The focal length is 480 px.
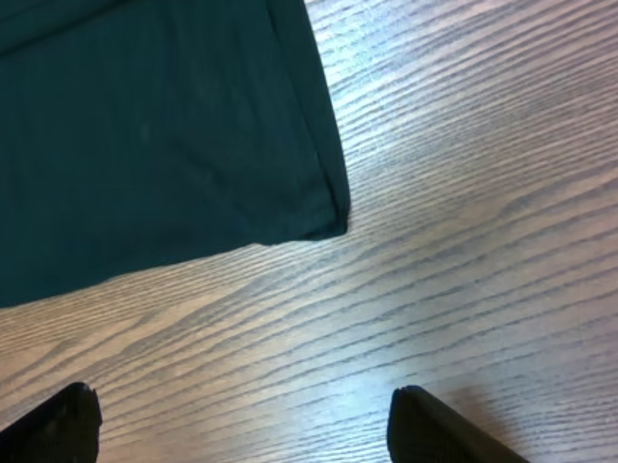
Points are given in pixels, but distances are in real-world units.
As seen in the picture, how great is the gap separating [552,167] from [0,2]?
0.34 m

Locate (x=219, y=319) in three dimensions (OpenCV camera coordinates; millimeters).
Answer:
(-58, 57, 303)

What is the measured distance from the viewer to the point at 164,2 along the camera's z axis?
26.9 cm

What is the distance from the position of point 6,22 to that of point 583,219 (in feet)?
1.18

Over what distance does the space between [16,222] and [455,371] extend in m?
0.30

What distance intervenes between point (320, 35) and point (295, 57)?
1.7cm

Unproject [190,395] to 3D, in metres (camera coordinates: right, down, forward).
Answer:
(-0.082, 0.113, 0.317)

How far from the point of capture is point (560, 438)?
287 millimetres

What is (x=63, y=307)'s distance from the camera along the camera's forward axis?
0.32 m

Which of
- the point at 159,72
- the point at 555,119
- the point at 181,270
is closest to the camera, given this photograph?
the point at 555,119

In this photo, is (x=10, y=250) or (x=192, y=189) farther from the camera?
(x=10, y=250)

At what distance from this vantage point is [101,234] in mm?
299

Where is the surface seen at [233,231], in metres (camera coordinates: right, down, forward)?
(-0.047, 0.000, 0.286)

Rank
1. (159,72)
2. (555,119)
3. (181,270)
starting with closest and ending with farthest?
(555,119) → (159,72) → (181,270)

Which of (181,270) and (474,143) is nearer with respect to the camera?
(474,143)

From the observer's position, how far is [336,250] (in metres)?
0.28

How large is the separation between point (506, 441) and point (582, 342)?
2.85 inches

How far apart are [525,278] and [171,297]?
8.24 inches

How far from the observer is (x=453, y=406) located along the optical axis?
292 millimetres

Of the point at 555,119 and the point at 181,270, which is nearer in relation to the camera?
the point at 555,119

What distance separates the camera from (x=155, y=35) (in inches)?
10.74

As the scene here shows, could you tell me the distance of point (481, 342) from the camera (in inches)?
11.12

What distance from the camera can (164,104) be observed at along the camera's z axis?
280 millimetres
